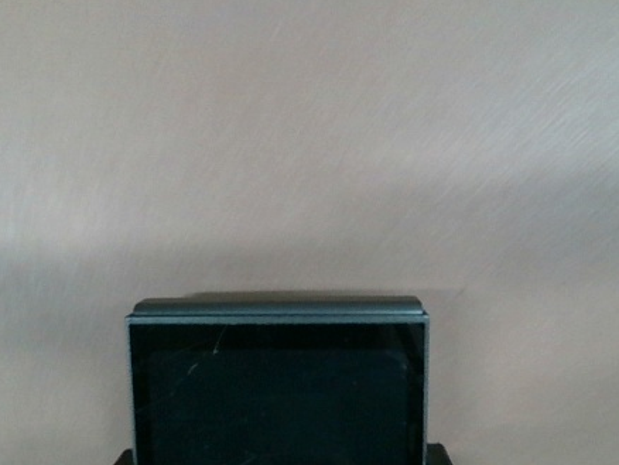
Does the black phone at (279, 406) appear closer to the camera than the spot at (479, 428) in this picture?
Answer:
yes
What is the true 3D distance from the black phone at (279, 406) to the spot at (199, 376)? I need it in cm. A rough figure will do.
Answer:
2 centimeters
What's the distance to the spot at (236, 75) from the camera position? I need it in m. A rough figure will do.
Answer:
0.15 meters
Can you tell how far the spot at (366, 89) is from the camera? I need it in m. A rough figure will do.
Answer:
0.15 meters
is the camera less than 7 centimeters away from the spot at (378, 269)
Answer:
no
